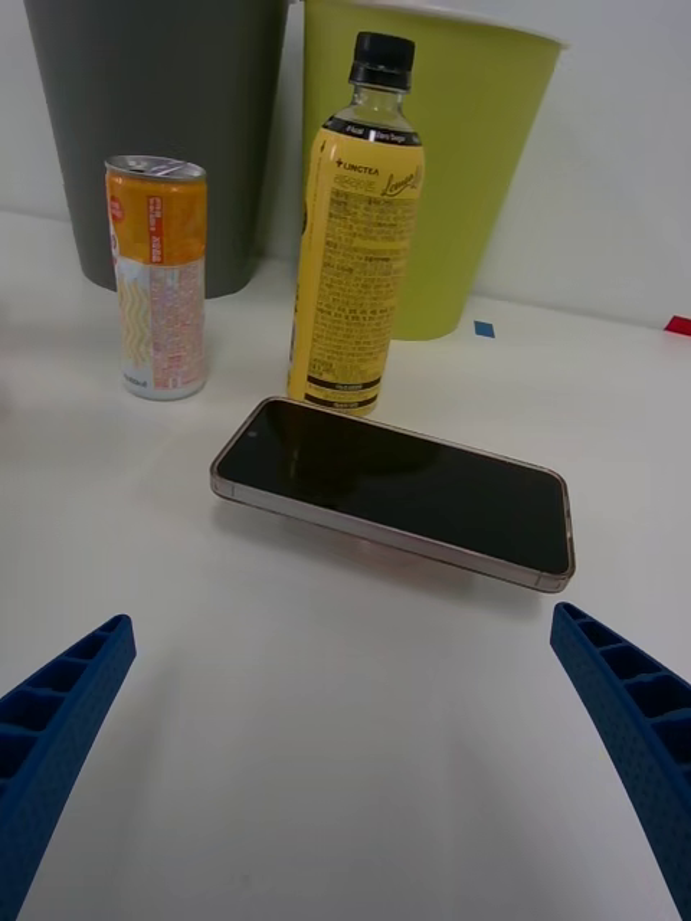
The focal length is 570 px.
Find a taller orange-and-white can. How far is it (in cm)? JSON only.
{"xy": [157, 274], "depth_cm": 31.0}
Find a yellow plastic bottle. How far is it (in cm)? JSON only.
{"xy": [357, 238], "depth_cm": 30.2}
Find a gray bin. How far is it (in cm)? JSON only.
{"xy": [160, 88], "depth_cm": 39.3}
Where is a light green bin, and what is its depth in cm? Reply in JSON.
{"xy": [462, 160], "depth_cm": 41.6}
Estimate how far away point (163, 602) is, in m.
0.235
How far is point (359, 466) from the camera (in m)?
0.268
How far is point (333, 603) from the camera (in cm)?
24.8
